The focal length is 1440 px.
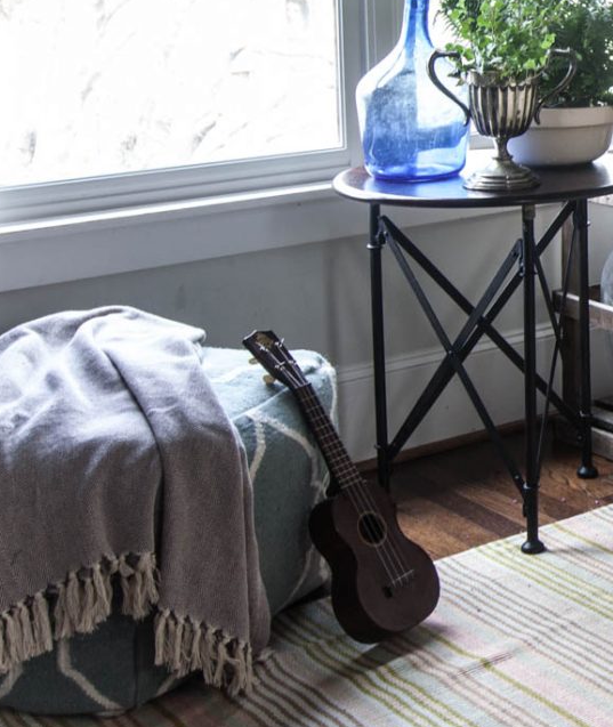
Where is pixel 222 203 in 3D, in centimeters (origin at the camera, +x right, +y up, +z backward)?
(-16, 30, -276)

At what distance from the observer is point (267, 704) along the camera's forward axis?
2157 mm

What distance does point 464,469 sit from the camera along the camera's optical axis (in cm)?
305

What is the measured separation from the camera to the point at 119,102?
8.85ft

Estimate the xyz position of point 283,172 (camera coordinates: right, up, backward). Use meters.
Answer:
(-0.05, 0.38, -2.89)

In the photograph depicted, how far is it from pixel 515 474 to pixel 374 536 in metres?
0.41

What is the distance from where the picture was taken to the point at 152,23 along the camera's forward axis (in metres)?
2.70

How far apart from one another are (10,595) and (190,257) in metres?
0.92

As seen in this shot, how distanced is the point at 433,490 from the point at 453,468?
131 mm

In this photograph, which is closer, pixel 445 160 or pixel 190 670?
pixel 190 670

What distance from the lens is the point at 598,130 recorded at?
8.71ft

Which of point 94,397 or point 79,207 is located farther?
point 79,207

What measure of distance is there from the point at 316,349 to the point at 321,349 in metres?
0.01

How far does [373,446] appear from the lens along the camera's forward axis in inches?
121

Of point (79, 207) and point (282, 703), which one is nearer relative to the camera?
point (282, 703)

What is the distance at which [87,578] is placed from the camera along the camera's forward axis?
204 centimetres

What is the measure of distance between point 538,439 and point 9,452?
100 cm

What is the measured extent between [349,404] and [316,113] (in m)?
0.60

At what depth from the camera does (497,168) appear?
246 centimetres

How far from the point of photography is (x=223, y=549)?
2111mm

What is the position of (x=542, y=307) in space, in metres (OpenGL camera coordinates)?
(0.53, 0.13, -3.25)
